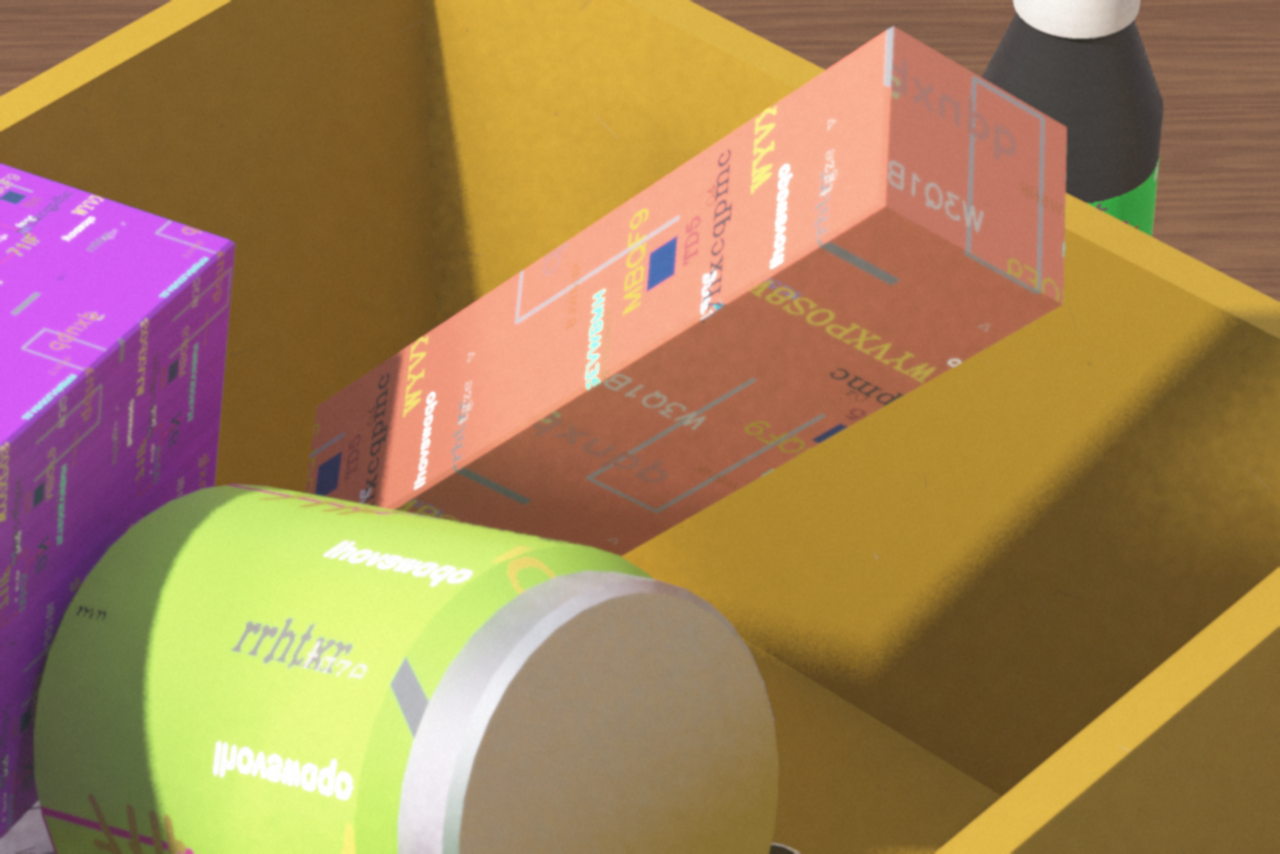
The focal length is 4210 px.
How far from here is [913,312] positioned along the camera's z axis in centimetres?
75.3

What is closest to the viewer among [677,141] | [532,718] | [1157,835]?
[532,718]

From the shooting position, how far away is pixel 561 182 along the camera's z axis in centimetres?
97.5

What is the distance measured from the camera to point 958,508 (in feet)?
3.05

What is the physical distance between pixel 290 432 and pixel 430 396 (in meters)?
0.19

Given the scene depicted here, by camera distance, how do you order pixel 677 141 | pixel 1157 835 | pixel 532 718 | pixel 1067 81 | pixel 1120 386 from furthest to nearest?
1. pixel 1067 81
2. pixel 677 141
3. pixel 1120 386
4. pixel 1157 835
5. pixel 532 718

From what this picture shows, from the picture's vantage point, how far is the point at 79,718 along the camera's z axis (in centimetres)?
76.5

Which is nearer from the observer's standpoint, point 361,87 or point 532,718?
point 532,718

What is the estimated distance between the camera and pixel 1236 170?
2.58 m

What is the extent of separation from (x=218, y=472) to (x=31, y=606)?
0.23 metres

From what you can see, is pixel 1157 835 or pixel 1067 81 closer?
pixel 1157 835

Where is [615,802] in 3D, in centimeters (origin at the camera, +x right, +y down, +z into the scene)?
(-0.4, 6.5, 72.8)

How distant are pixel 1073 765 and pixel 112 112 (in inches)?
11.29

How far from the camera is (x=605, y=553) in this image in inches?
29.44

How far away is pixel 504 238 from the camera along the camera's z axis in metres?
1.00

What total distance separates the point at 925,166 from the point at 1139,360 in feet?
0.47

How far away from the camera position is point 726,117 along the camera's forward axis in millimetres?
921

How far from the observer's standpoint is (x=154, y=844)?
29.69 inches

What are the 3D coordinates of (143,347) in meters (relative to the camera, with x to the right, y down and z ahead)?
(-0.092, -0.015, 0.780)

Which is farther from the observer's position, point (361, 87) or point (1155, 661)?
point (361, 87)

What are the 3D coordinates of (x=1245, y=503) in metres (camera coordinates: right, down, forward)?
(0.124, 0.016, 0.864)

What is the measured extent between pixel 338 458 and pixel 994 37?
188.3cm

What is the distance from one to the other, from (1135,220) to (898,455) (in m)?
0.12
